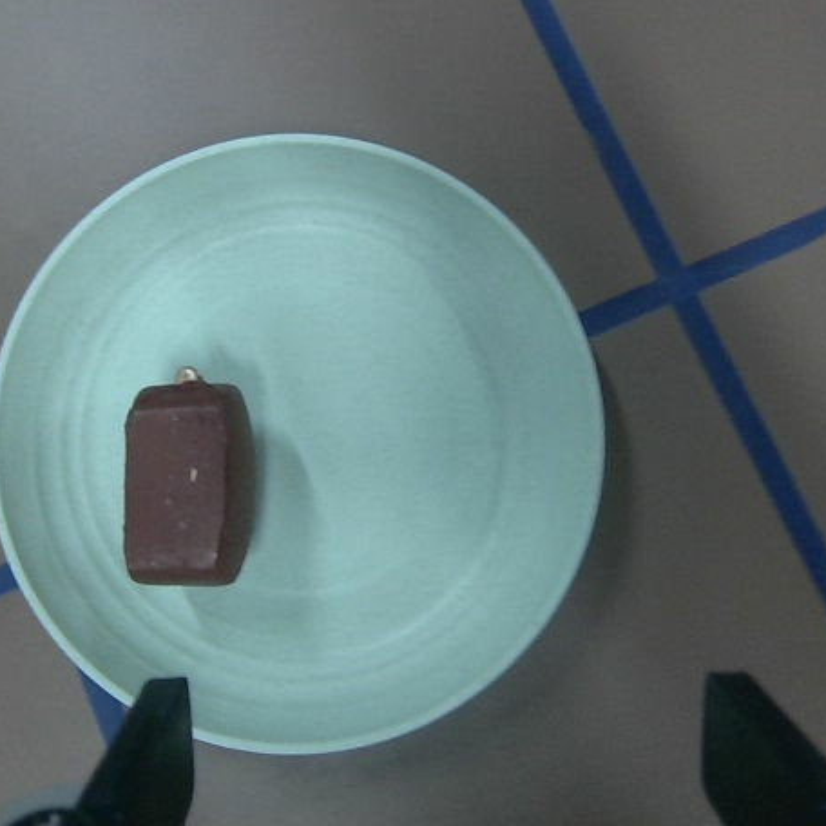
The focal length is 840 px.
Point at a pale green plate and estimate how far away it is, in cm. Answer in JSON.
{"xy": [401, 341], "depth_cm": 29.2}
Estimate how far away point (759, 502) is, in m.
0.283
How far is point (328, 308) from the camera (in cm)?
29.5
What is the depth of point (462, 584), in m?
0.277
